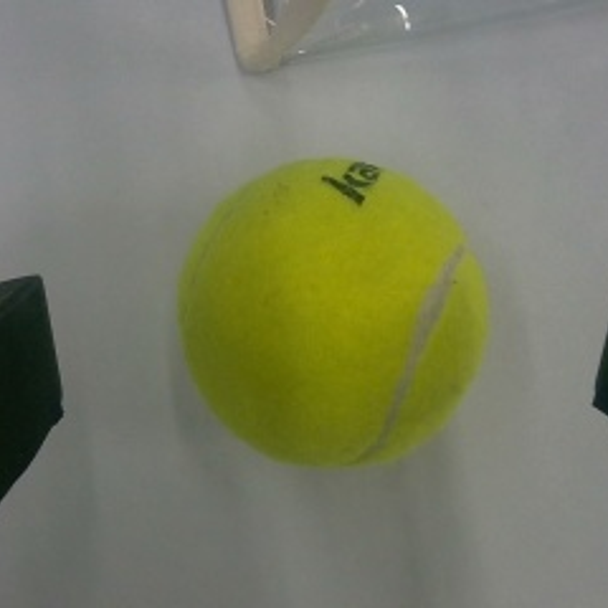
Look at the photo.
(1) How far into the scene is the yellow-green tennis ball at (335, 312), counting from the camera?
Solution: 3.6 inches
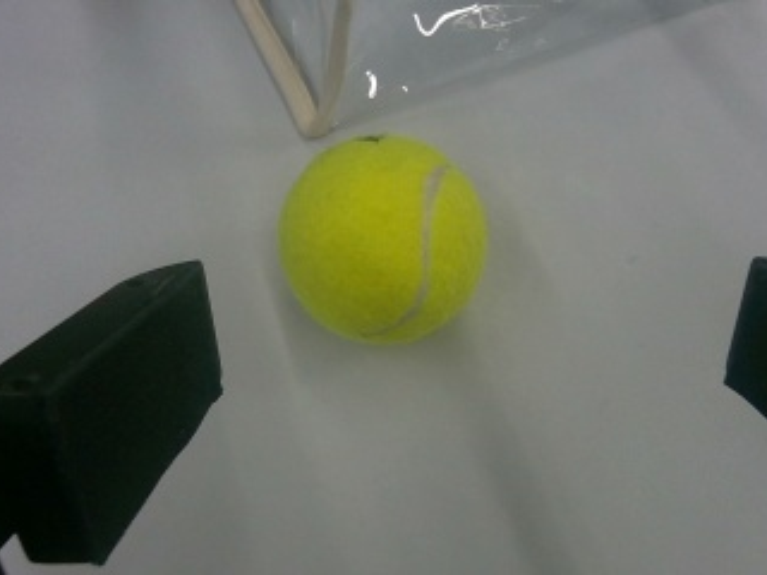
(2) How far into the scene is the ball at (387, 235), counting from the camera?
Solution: 5.5 inches
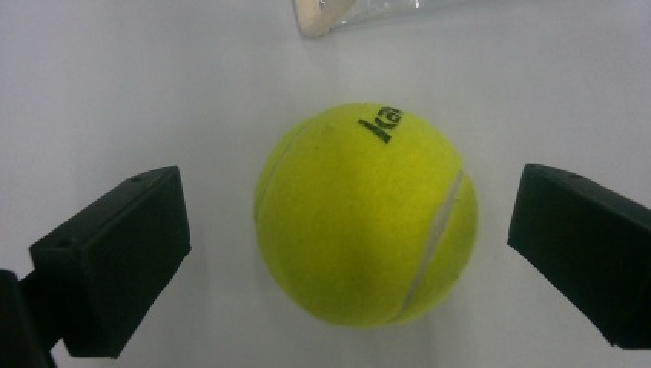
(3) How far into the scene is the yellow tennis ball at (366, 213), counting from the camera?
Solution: 2.9 inches
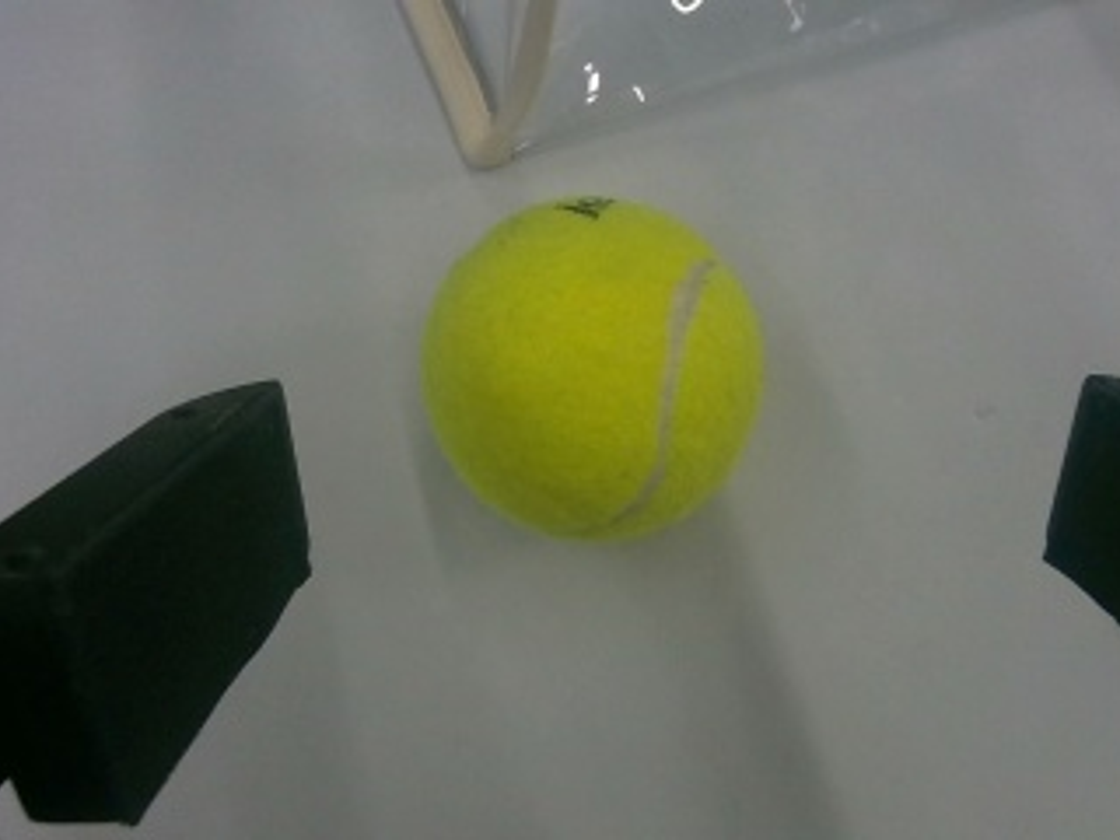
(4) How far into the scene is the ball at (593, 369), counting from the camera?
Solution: 4.8 inches
